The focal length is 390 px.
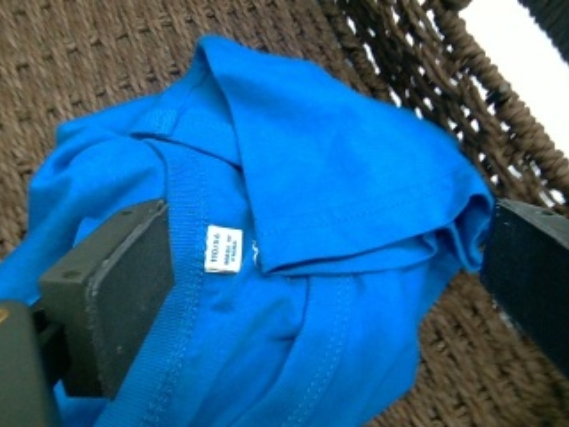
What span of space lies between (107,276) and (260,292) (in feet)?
0.20

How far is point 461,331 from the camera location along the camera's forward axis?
172 millimetres

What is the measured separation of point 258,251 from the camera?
12.9 centimetres

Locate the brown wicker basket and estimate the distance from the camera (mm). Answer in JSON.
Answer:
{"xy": [18, 80], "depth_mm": 175}

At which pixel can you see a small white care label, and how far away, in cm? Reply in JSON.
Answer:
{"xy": [223, 248], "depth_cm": 12.9}

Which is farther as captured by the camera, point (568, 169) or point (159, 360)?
point (568, 169)

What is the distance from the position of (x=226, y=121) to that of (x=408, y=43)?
9.0cm

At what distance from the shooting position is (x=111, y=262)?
0.07 metres

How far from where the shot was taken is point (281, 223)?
0.14 m

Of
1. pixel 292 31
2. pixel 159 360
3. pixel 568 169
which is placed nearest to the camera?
pixel 159 360

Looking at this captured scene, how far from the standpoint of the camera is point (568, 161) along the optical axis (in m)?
0.14

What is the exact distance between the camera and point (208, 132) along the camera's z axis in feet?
0.51

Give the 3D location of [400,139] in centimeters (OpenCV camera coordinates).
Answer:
(4.6, -2.9, 15.1)

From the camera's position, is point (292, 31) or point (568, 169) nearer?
point (568, 169)

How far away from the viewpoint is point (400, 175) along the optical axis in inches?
5.69

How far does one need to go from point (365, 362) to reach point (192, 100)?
12.3cm

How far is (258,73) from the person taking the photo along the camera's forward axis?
0.519ft

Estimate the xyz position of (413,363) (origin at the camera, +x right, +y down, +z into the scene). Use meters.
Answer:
(0.046, 0.054, 0.137)

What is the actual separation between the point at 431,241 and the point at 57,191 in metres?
0.13

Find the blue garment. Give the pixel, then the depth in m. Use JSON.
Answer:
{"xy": [338, 178], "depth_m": 0.146}
